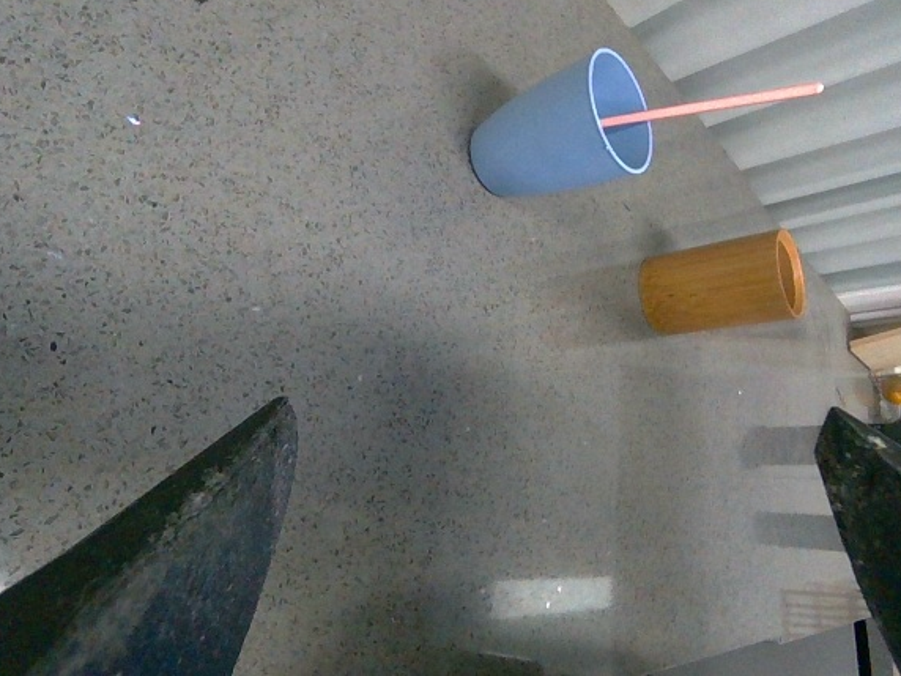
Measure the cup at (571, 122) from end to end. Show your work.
Physical size: about 11.7 cm
Edge pixels: (470, 146), (645, 105)
Apparent size = sqrt((645 - 470)^2 + (146 - 105)^2) = 180 px
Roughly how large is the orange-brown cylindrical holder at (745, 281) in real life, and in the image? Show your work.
Physical size: about 14.2 cm
Edge pixels: (642, 298), (802, 271)
Apparent size = sqrt((802 - 642)^2 + (298 - 271)^2) = 162 px
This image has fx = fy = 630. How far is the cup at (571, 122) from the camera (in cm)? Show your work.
Depth = focal length * physical size / apparent size = 630 * 11.7 / 180 = 41.0 cm
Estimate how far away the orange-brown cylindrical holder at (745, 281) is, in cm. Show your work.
Depth = focal length * physical size / apparent size = 630 * 14.2 / 162 = 55.2 cm
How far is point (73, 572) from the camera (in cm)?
6.2
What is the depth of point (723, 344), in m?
0.750
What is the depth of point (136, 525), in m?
0.069
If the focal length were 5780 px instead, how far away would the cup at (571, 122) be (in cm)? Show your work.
Depth = focal length * physical size / apparent size = 5780 * 11.7 / 180 = 375.7 cm
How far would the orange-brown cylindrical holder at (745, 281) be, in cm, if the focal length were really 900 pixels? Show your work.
Depth = focal length * physical size / apparent size = 900 * 14.2 / 162 = 78.9 cm
